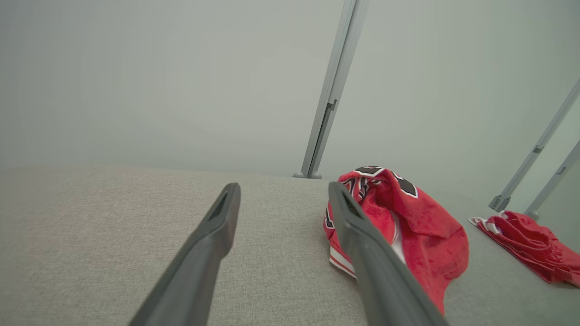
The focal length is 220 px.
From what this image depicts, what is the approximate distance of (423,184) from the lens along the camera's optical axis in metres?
0.895

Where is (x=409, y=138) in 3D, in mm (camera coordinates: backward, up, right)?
(-790, 71, 425)

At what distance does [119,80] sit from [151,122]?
121mm

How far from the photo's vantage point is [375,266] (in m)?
0.062

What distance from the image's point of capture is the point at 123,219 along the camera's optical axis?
0.261 metres

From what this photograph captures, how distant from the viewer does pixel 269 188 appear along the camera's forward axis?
0.397 meters

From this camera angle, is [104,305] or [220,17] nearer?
[104,305]

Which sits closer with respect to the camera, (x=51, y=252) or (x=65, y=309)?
(x=65, y=309)

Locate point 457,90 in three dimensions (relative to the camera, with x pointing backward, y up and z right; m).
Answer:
(-0.737, 0.230, 0.565)

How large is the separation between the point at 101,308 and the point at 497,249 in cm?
53.5

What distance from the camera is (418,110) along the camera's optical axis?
746 millimetres

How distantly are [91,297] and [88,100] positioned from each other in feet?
1.846

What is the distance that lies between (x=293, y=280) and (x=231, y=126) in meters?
0.501

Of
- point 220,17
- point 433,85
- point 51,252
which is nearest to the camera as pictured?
point 51,252

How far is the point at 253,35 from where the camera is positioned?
0.558 meters

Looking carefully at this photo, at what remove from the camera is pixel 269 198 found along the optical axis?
0.363m

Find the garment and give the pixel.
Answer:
(408,217)

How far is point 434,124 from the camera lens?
2.562ft
